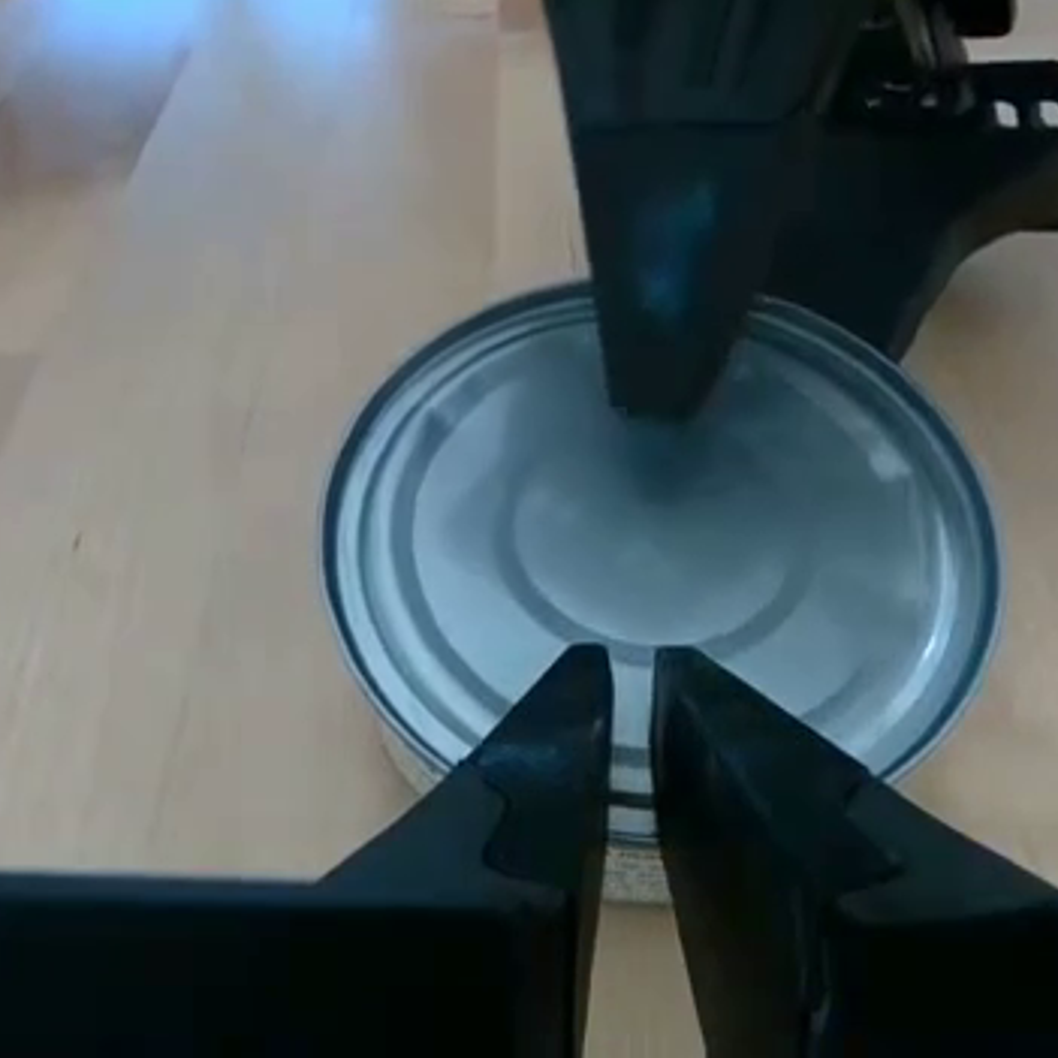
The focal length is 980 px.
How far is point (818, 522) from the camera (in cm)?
13.3
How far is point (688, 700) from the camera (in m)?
0.09
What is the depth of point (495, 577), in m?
0.13
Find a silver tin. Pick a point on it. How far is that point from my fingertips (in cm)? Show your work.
Where the fingertips would meet: pixel (629, 700), depth ~ 11.0 cm
Silver tin: pixel (767, 535), depth ~ 13.3 cm
Ahead = object depth - fingertip depth = 13.3 - 11.0 = 2.3 cm
Right of the fingertips ~ 2.1 cm
Down from the fingertips ~ -1.8 cm
Straight-line distance = sqrt(ahead**2 + right**2 + down**2) = sqrt(2.3**2 + 2.1**2 + (-1.8)**2) = 3.6 cm
